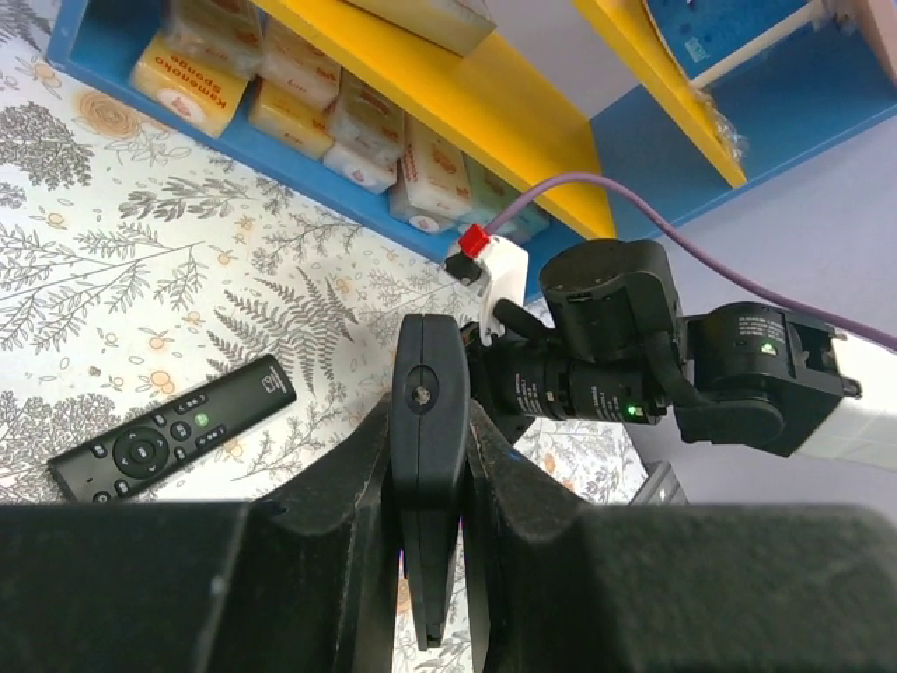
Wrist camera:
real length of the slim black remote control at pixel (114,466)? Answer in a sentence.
The longest side of the slim black remote control at pixel (114,466) is approximately 149 mm.

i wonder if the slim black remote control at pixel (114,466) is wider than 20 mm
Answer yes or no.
Yes

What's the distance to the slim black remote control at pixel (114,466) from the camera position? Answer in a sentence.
In this image, the depth of the slim black remote control at pixel (114,466) is roughly 299 mm.

